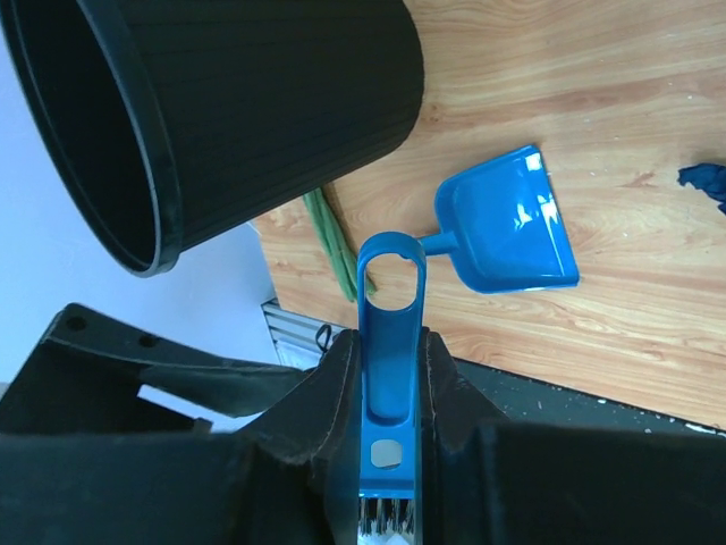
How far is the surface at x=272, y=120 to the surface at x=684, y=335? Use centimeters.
Approximately 34.7 cm
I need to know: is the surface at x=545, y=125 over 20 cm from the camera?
Yes
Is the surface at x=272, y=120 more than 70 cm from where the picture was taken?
No
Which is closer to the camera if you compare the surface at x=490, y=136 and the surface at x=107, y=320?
The surface at x=107, y=320
